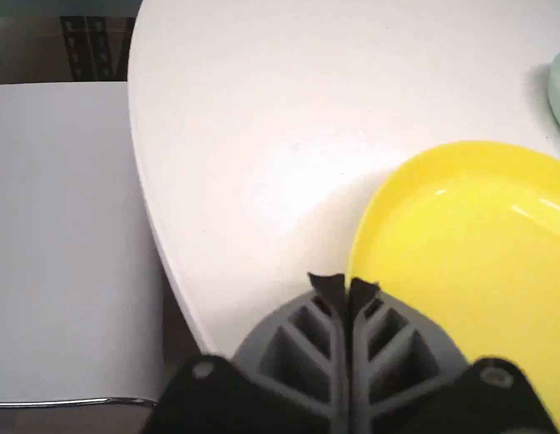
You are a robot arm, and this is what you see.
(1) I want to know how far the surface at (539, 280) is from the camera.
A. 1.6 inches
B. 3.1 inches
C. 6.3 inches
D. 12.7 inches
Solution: C
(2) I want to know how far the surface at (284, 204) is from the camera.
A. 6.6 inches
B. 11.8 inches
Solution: A
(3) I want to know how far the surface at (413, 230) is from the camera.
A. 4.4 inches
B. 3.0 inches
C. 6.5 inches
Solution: C
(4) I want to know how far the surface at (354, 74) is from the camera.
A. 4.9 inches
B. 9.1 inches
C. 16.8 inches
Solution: B
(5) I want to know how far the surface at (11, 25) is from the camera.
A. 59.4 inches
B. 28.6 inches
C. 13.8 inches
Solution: B
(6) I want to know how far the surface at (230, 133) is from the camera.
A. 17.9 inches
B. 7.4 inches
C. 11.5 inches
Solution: B
